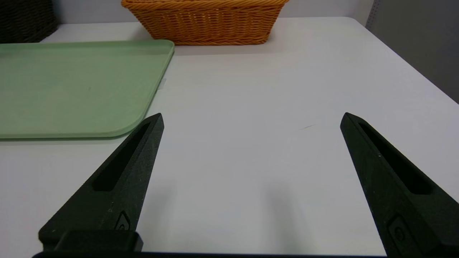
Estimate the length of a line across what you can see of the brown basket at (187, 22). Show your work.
True size ≈ 24.1 cm
Opposite edges: (140, 22), (274, 22)
Size in the image = 274 - 140 = 134 px
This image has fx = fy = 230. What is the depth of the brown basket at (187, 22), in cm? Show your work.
Depth = focal length × true size / size in the image = 230 × 24.1 / 134 = 41.4 cm
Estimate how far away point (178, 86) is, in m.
0.34
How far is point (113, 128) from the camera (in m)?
0.27
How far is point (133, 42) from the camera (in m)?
0.44
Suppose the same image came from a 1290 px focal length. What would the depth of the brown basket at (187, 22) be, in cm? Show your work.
Depth = focal length × true size / size in the image = 1290 × 24.1 / 134 = 232.0 cm
